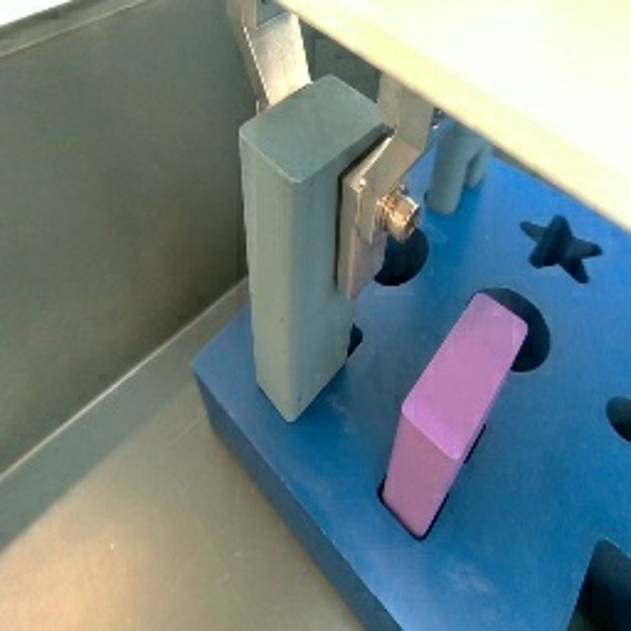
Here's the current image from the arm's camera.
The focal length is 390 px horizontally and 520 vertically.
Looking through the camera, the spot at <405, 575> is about 14.3 cm away.
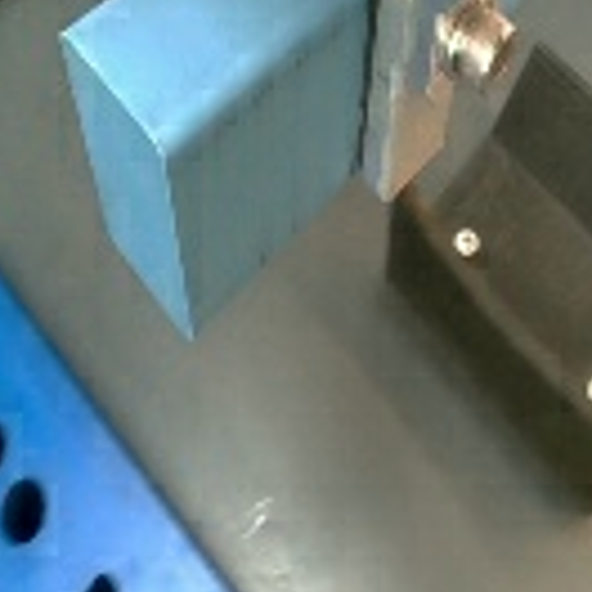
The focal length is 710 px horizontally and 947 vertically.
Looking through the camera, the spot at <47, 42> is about 39.3 cm away.
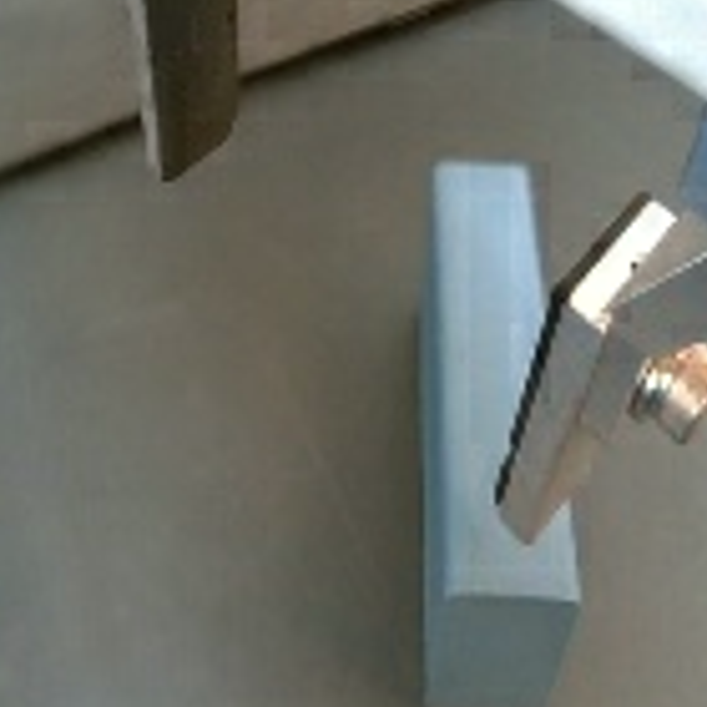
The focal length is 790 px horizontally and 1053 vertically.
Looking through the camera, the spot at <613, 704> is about 17.8 cm away.
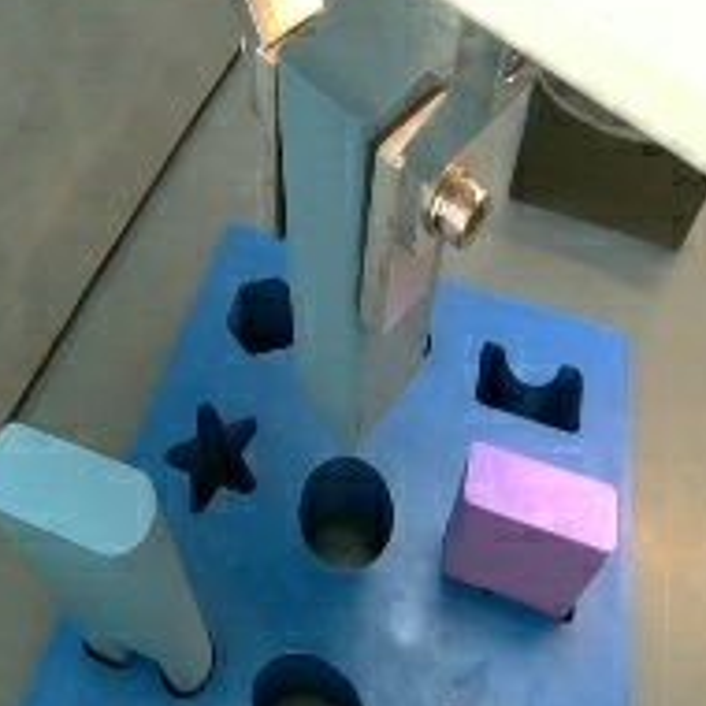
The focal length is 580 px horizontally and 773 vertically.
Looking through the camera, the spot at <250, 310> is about 33.7 cm away.
